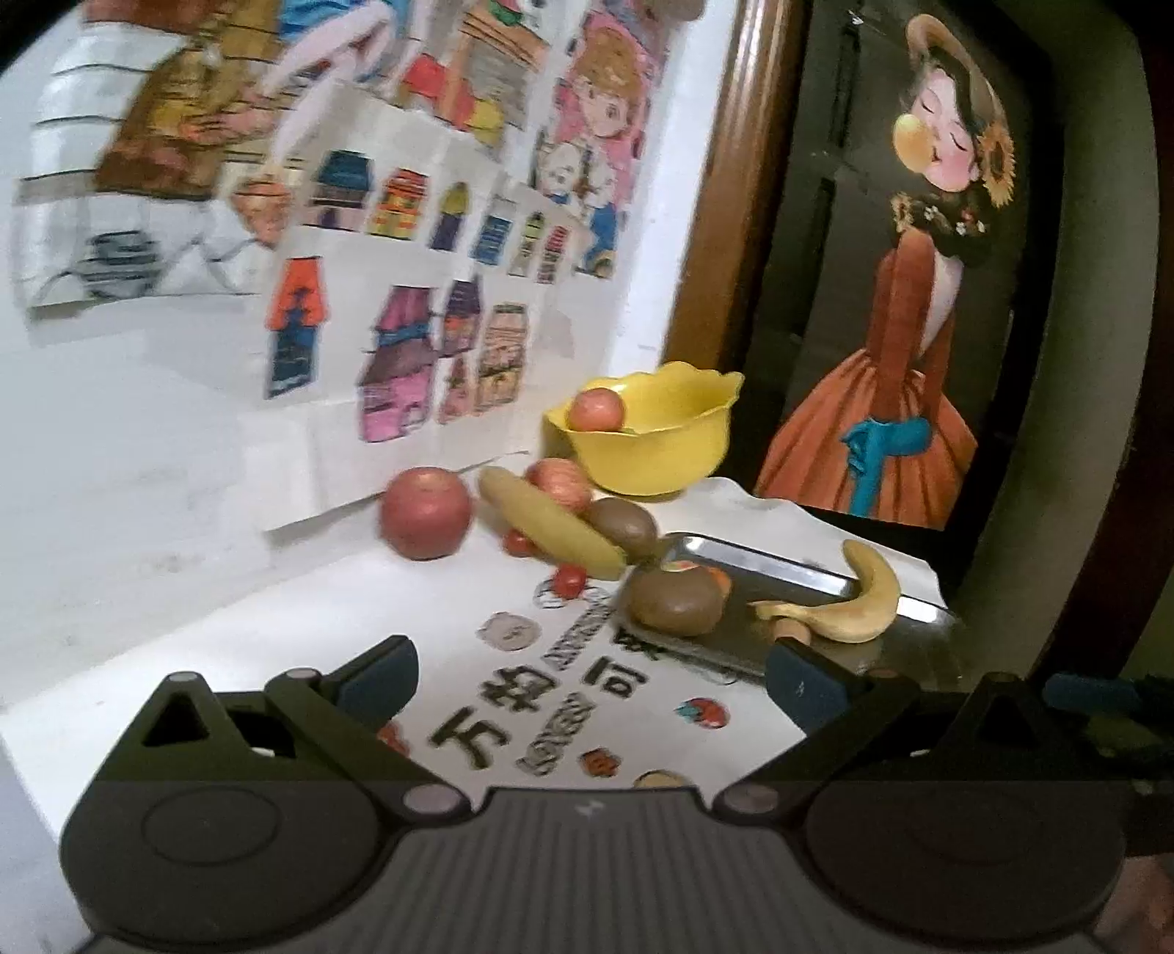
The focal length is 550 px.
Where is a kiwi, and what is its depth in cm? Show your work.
Position in the image: (621, 521)
Opposite edges: (597, 499), (654, 551)
Span in pixels = sqrt((654 - 597)**2 + (551 - 499)**2) = 77 px
Actual span ~ 6.1 cm
Depth = focal length * actual span / span in pixels = 550 * 6.1 / 77 = 43.6 cm
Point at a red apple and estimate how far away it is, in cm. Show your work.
Position in the image: (425, 511)
Opposite edges: (380, 513), (472, 513)
Span in pixels = 472 - 380 = 92 px
Actual span ~ 6.5 cm
Depth = focal length * actual span / span in pixels = 550 * 6.5 / 92 = 38.9 cm
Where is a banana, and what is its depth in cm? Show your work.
Position in the image: (556, 531)
Opposite edges: (479, 475), (619, 577)
Span in pixels = sqrt((619 - 479)**2 + (577 - 475)**2) = 173 px
Actual span ~ 13.5 cm
Depth = focal length * actual span / span in pixels = 550 * 13.5 / 173 = 42.9 cm
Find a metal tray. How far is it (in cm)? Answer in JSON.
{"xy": [915, 647], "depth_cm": 39.1}
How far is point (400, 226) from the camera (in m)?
0.298
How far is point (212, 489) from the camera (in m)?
0.240
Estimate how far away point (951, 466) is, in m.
1.082
